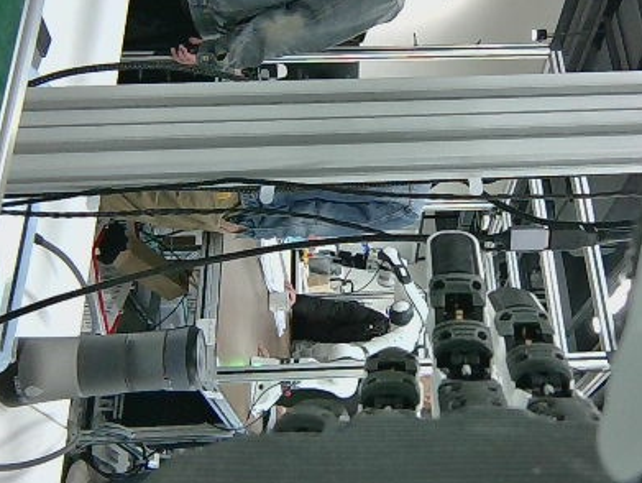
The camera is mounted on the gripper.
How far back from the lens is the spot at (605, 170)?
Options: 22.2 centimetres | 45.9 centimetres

45.9 centimetres

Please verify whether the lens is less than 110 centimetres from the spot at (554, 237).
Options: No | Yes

Yes

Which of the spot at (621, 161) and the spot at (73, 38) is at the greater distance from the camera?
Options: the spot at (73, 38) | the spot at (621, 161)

the spot at (73, 38)

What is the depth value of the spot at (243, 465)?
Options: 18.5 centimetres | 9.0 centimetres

9.0 centimetres

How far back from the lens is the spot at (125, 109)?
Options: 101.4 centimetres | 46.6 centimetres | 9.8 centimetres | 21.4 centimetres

46.6 centimetres

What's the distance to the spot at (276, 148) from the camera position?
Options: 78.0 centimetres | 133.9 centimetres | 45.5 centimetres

45.5 centimetres

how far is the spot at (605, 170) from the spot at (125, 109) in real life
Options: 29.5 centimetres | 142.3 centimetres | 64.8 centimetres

29.5 centimetres

